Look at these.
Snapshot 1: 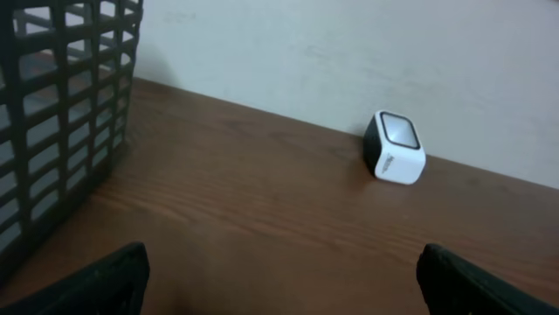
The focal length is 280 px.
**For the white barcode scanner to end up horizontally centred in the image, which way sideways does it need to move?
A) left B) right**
A) left

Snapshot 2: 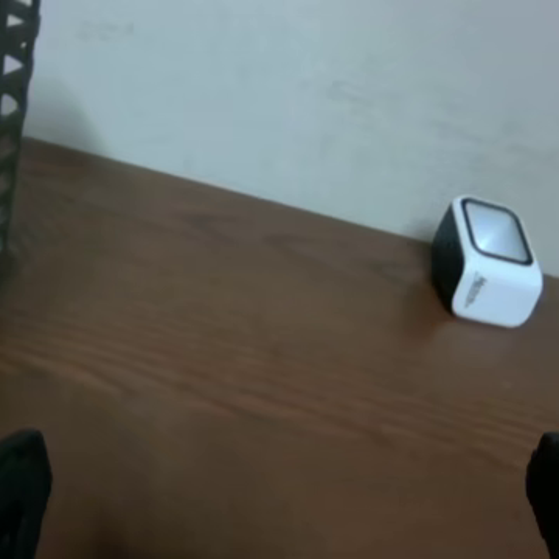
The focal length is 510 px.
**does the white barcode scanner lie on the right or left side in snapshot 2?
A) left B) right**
B) right

